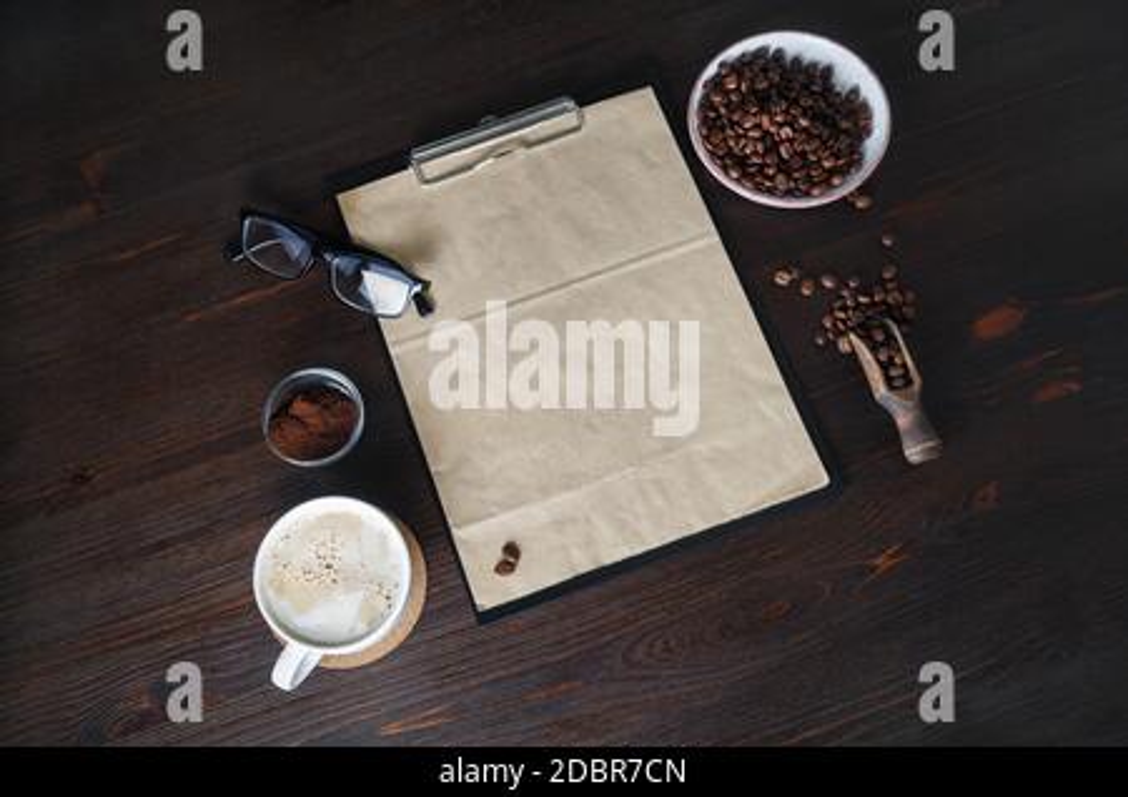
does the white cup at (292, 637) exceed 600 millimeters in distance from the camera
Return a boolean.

true

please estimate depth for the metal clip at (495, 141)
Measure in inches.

approximately 33.4 inches

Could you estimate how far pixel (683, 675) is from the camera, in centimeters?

approximately 78.3 centimeters

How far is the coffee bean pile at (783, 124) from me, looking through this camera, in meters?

approximately 0.823 meters

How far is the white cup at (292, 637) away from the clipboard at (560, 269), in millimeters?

approximately 296 millimeters

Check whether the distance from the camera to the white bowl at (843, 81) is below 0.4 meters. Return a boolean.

false

